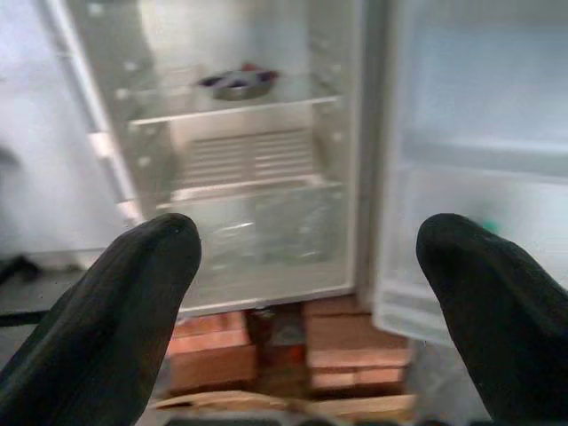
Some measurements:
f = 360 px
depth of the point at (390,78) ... 44.6 centimetres
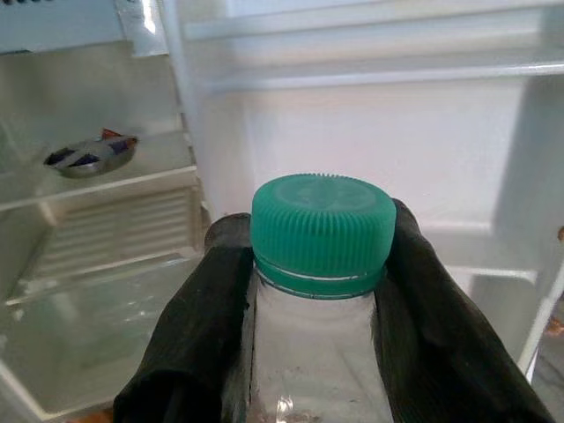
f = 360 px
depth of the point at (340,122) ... 32.6 centimetres
